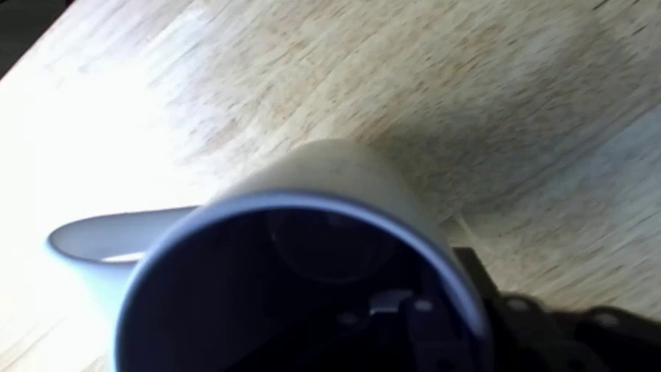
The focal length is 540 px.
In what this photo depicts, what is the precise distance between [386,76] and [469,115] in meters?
0.04

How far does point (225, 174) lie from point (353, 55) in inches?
3.38

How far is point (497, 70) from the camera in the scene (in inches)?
9.64

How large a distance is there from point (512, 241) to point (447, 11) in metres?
0.11

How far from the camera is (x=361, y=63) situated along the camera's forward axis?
0.25 m

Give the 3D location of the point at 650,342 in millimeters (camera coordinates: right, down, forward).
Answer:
(66, 32, 108)

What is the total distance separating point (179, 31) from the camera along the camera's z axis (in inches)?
10.25

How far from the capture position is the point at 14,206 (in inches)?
11.61

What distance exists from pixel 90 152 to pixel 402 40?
0.17m

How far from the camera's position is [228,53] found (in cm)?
26.0

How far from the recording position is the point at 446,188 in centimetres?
26.1

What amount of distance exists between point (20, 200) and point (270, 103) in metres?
0.15

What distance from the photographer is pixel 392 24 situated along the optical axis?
24.7cm

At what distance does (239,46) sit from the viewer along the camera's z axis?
0.26m

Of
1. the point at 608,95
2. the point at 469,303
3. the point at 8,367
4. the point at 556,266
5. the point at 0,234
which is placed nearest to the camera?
the point at 469,303

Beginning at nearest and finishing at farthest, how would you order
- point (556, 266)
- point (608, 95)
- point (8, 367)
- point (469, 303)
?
point (469, 303)
point (608, 95)
point (556, 266)
point (8, 367)

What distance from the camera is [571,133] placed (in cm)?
24.7

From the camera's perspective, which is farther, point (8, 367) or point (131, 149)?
point (8, 367)

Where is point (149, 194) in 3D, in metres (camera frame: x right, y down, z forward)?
(-0.093, 0.004, 0.283)

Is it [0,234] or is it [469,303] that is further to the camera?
[0,234]

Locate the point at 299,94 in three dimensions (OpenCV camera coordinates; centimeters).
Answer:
(-1.4, -4.3, 26.0)

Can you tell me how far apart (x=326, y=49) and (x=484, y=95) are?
75 millimetres

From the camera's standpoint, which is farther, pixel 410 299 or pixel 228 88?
pixel 228 88
